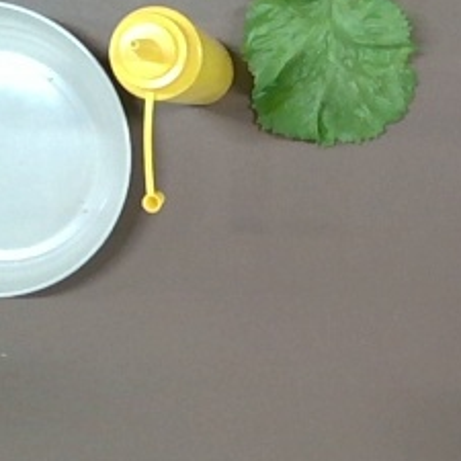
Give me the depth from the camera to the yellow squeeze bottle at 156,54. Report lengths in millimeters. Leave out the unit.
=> 394
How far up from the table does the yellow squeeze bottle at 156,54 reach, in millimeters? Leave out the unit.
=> 156
